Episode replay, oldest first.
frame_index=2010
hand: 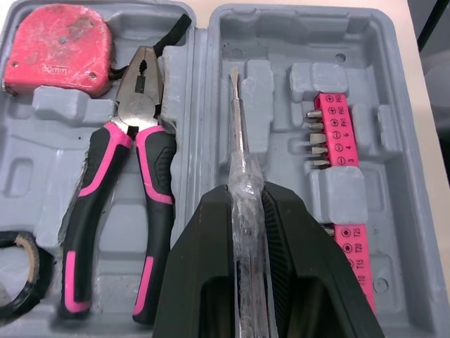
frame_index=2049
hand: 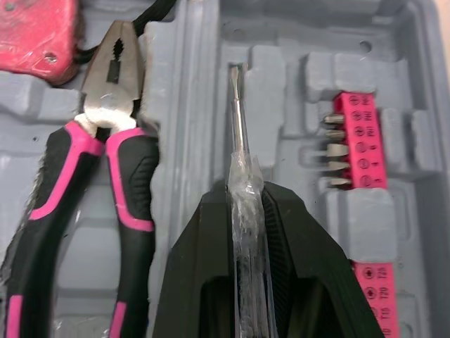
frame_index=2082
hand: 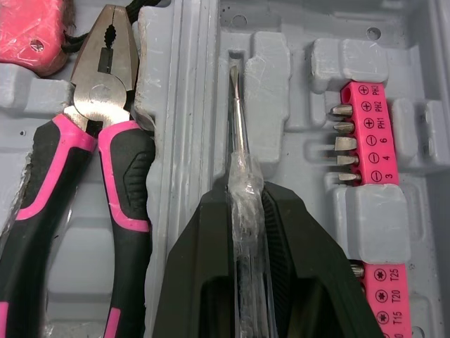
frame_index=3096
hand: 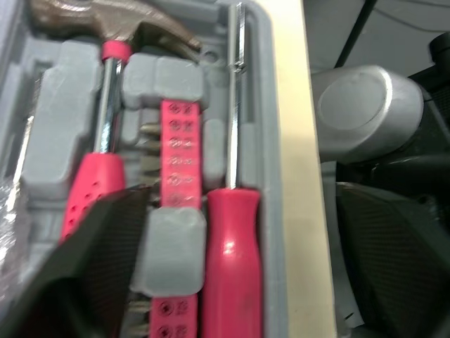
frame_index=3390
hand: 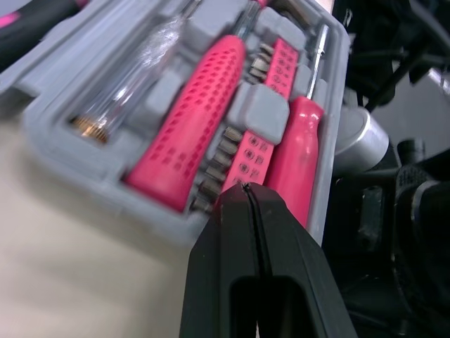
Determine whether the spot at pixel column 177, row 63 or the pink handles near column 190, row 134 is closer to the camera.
The pink handles near column 190, row 134.
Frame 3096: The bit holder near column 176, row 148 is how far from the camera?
Approx. 4.5 in.
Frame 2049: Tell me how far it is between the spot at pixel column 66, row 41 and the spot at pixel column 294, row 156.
Approx. 4.7 in.
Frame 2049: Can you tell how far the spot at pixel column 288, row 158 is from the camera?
Approx. 5.3 in.
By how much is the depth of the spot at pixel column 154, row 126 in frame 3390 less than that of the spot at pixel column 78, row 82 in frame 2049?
0.9 in.
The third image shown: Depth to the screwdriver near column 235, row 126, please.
Approx. 4.6 in.
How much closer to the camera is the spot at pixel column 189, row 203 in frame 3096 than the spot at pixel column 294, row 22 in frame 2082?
1.2 in.
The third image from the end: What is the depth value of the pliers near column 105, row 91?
Approx. 4.5 in.
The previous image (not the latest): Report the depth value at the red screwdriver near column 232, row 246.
Approx. 4.1 in.
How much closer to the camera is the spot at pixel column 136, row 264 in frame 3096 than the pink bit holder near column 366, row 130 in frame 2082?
0.8 in.
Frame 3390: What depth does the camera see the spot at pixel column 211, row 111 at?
Approx. 4.5 in.
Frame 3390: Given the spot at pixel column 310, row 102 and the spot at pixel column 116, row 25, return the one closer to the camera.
The spot at pixel column 116, row 25.
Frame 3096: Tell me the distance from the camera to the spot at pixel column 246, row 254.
Approx. 4.1 in.
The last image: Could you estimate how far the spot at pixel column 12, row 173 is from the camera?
Approx. 3.4 in.
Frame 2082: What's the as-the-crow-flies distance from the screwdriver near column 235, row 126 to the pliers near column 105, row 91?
Approx. 2.2 in.
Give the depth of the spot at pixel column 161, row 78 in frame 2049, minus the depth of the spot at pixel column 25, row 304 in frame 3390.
1.8 in.
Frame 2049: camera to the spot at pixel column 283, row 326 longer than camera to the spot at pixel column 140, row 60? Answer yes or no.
No.
